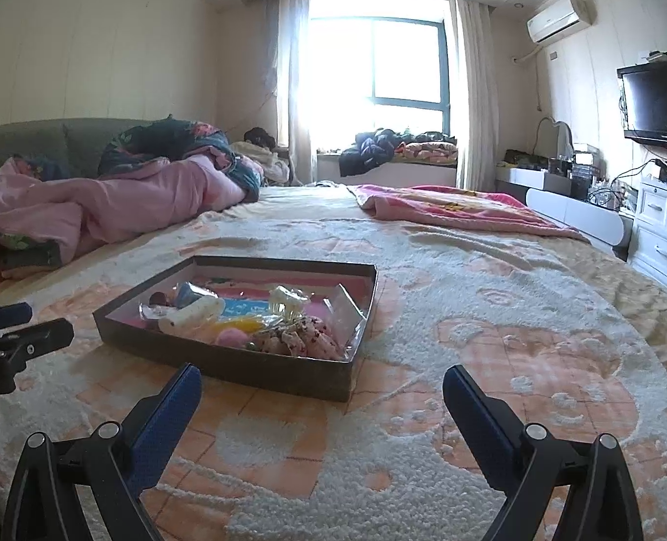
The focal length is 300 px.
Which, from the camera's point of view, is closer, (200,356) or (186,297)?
(200,356)

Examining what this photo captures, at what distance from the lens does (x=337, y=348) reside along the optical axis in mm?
264

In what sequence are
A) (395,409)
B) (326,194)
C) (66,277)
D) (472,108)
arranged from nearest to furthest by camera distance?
(395,409) < (66,277) < (326,194) < (472,108)

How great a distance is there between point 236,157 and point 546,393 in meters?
1.42

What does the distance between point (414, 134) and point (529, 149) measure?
4.121 ft

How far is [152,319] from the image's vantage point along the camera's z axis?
281 mm

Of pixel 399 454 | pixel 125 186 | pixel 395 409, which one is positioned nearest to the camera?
pixel 399 454

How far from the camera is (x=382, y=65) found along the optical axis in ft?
9.52

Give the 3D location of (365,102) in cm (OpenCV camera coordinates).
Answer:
(38.5, -194.7, 306.0)

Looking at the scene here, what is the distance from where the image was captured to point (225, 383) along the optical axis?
23.3 centimetres

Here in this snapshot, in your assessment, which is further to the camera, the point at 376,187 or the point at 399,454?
the point at 376,187

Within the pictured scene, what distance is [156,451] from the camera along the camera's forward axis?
0.06 meters

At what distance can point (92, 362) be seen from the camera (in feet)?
0.77

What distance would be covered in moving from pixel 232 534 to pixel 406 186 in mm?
2944

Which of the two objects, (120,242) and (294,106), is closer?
(120,242)

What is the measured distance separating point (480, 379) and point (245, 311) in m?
0.27

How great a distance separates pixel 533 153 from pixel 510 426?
3.36 meters

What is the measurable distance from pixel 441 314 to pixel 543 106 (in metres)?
3.10

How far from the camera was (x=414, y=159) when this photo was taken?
2.73 m

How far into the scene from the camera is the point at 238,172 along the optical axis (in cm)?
126.5

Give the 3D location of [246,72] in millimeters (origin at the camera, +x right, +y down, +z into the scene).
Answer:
(-871, -2070, 2525)

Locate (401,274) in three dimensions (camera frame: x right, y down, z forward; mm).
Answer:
(111, 6, 485)

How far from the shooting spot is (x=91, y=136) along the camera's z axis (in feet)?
3.66
